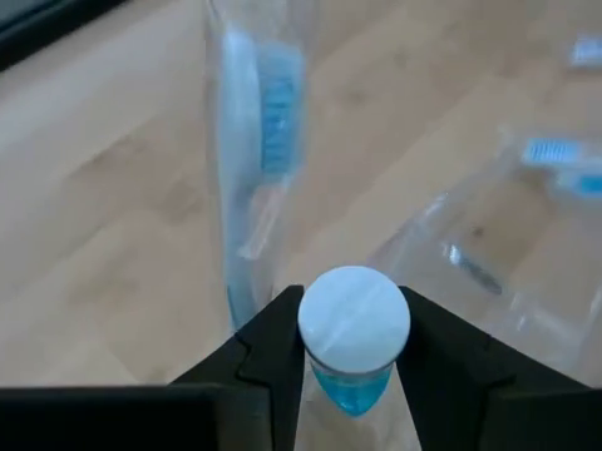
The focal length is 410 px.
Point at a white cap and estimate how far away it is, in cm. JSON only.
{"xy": [354, 308], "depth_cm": 8.2}
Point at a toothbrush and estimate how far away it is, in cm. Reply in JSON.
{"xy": [597, 187], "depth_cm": 24.5}
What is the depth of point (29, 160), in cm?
25.7
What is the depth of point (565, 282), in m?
0.220
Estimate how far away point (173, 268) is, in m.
0.225
